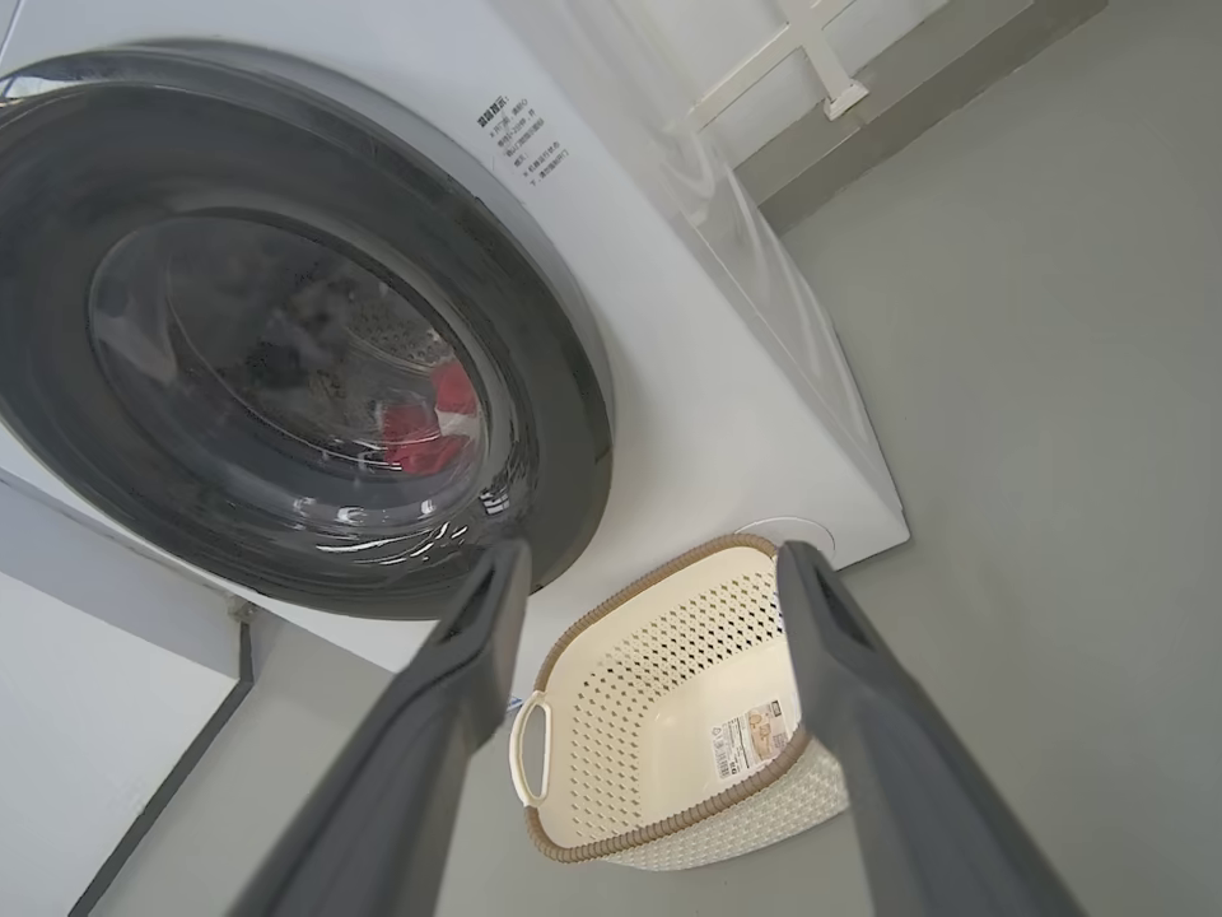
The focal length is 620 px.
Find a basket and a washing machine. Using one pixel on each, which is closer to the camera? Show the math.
Basket: at (688, 768), depth ≈ 58.7 cm
Washing machine: at (274, 265), depth ≈ 48.1 cm
Compare the depths: 48.1 < 58.7
Closer: washing machine
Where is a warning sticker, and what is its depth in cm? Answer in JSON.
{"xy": [750, 736], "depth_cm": 56.1}
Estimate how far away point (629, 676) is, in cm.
64.1
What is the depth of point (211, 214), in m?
0.35
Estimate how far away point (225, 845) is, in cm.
116.9
